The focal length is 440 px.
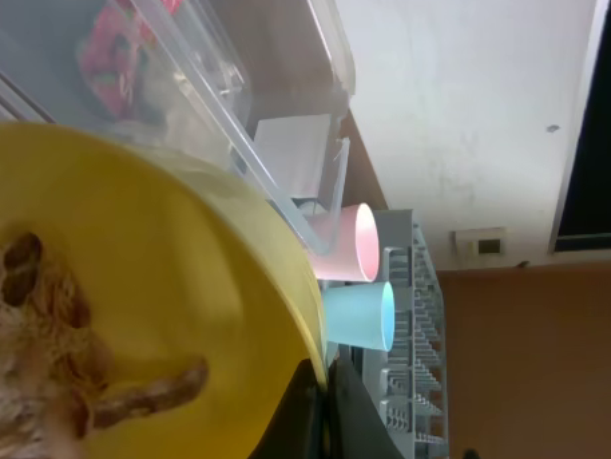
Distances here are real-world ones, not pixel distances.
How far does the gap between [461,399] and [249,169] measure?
3.231 feet

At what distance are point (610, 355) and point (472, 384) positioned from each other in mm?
323

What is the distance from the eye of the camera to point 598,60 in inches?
23.85

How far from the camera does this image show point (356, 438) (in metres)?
0.061

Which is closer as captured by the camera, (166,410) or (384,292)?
(166,410)

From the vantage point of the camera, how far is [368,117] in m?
0.770

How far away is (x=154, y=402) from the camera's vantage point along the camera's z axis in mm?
140

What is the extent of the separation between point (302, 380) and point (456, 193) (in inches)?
36.29

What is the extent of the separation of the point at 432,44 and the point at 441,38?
0.053 ft

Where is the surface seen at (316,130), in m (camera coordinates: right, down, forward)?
(0.008, -0.075, 0.331)

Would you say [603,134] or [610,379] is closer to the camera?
[603,134]

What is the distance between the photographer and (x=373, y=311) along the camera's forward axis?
452 millimetres

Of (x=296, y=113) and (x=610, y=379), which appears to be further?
(x=610, y=379)

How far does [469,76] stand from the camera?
0.663 metres

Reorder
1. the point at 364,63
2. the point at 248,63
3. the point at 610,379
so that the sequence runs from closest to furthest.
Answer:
the point at 248,63 < the point at 364,63 < the point at 610,379

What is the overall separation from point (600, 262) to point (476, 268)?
0.308 m

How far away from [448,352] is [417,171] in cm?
48.4

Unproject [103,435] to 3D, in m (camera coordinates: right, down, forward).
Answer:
(-0.063, 0.064, 0.139)

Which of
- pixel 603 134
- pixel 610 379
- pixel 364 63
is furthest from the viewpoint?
pixel 610 379

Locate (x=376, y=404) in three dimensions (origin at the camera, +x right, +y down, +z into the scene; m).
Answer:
(0.091, 0.225, 0.553)

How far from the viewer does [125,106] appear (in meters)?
0.252

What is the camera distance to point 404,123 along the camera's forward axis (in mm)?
771

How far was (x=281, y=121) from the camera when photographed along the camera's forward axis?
13.93 inches
